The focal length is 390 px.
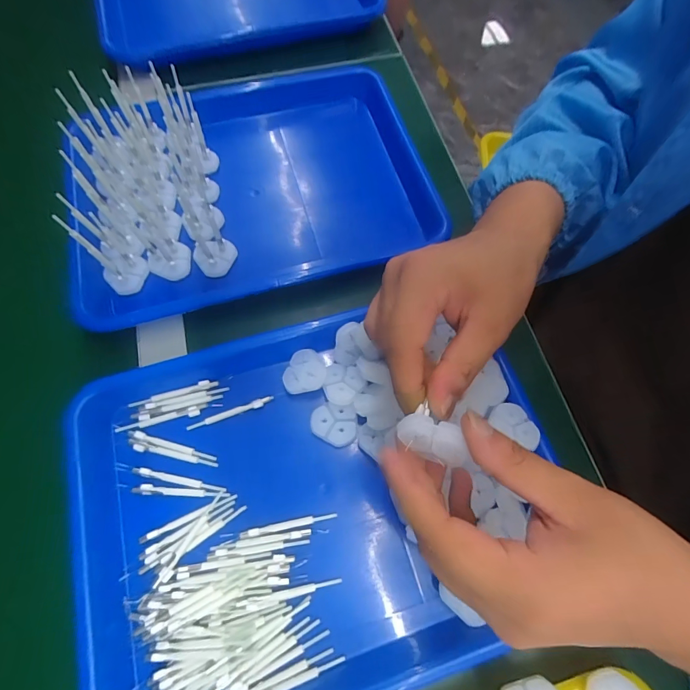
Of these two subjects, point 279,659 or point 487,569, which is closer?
point 487,569

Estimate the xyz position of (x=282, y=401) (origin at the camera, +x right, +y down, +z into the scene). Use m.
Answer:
(-0.051, 0.045, 0.317)

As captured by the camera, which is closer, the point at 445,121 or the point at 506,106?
the point at 445,121

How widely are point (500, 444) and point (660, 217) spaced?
0.172 metres

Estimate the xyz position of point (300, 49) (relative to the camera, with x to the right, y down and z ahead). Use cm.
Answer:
(-5.3, -35.8, 47.5)

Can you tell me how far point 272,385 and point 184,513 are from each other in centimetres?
11.2

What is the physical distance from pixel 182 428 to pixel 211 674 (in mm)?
159

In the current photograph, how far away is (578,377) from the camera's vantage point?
319 millimetres

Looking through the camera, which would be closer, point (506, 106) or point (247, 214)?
point (247, 214)

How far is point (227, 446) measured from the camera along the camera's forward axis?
0.304 meters

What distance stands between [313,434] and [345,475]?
39 mm

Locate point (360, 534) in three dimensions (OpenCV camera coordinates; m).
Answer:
(0.011, 0.137, 0.285)

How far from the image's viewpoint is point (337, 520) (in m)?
0.286

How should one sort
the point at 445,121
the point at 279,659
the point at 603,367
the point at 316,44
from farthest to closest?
the point at 445,121 → the point at 316,44 → the point at 603,367 → the point at 279,659

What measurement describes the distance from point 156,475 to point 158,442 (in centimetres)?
2.4

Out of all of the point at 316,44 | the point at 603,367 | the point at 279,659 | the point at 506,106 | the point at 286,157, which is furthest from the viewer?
the point at 506,106

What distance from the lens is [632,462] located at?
27.9 cm

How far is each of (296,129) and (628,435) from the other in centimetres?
42.6

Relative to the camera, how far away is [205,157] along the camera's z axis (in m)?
0.393

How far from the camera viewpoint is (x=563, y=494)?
0.586 feet

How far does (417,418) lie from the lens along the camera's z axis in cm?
20.1

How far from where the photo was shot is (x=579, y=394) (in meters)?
0.320

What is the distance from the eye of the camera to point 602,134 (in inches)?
10.96
